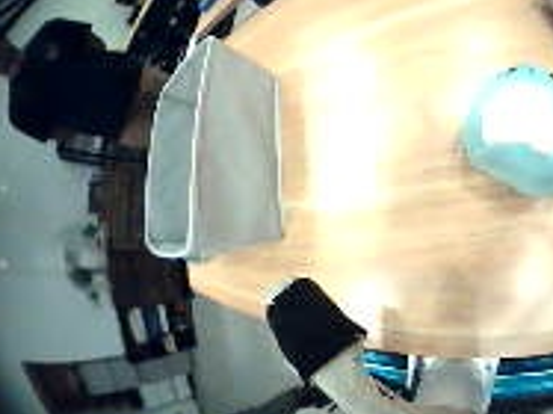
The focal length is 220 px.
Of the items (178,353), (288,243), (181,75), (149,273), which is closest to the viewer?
(288,243)

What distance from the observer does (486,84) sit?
12.6 cm

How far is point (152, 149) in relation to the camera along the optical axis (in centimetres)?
43.9

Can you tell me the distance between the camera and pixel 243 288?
0.453 metres

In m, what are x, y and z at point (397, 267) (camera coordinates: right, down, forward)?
(0.143, 0.078, 0.242)

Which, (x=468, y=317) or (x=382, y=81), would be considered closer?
(x=468, y=317)

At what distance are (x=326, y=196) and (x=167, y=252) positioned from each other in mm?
255

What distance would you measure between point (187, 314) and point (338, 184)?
269.1 cm

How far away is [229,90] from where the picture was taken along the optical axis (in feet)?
1.033

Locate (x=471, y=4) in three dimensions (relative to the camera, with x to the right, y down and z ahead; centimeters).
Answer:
(25.1, -27.6, 14.4)

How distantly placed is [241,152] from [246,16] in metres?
2.561

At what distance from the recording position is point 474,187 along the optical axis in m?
0.178

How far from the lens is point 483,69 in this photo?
0.155 m

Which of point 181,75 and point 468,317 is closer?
point 468,317

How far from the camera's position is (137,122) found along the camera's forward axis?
936 mm

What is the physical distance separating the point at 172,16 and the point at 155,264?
2663 millimetres

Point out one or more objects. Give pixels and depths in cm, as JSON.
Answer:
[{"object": "wooden table", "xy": [388, 217], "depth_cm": 25.1}, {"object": "grey fabric container", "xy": [220, 149], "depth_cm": 30.0}, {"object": "teal plush toy", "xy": [521, 131], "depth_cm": 8.9}]

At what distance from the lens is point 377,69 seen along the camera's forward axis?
0.847 ft
